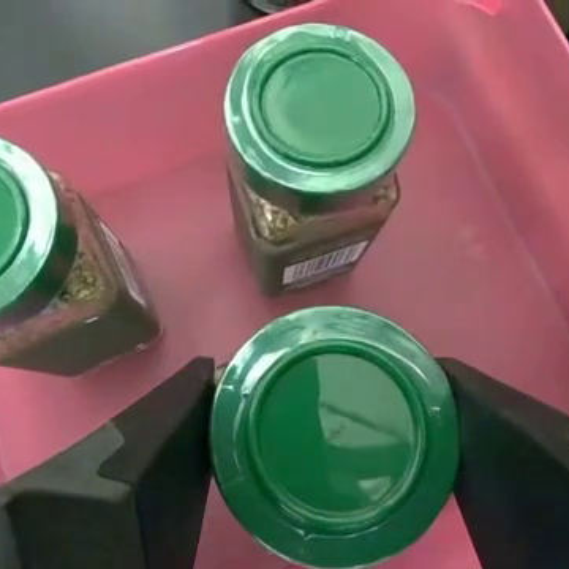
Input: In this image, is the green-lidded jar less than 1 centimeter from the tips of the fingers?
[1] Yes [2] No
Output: 2
